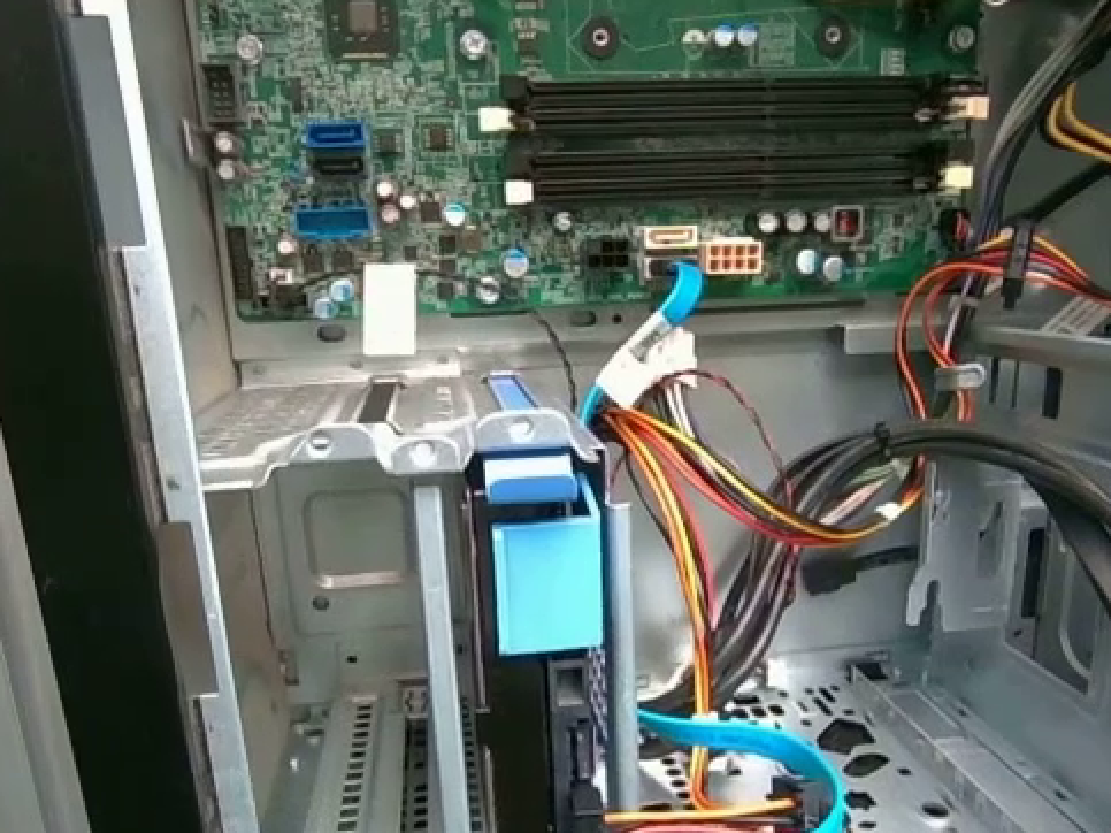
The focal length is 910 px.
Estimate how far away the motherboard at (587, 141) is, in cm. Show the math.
Real size ≈ 22.9 cm
Opposite edges: (208, 141), (967, 141)
Apparent size = 967 − 208 = 759 px
Distance from the camera = focal length × real size ÷ apparent size = 910 × 22.9 ÷ 759 = 27.5 cm
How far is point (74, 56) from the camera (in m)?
0.13
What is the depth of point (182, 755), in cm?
15.6
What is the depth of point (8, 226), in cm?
12.9
